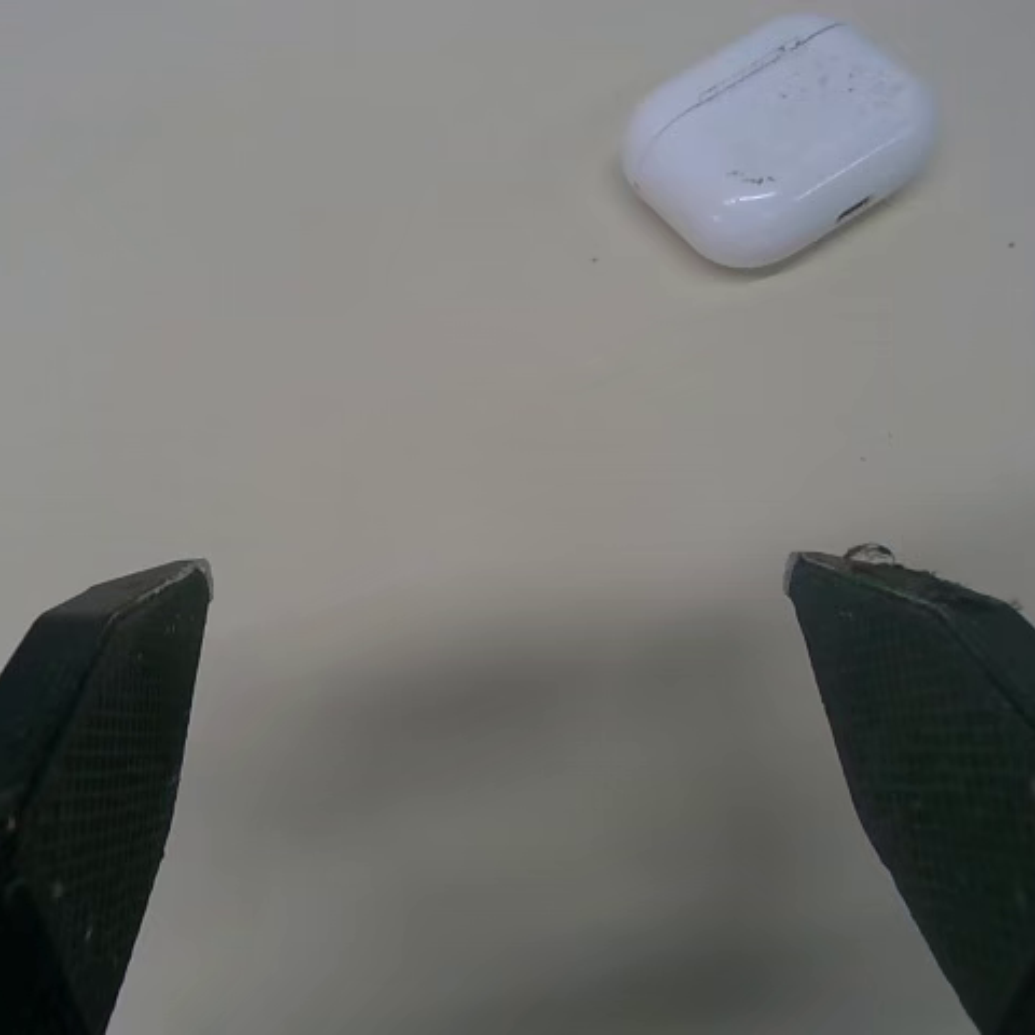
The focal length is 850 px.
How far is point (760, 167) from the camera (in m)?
0.15
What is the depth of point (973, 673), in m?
0.07
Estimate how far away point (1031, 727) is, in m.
0.06
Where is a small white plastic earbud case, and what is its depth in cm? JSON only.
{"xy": [798, 128], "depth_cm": 14.9}
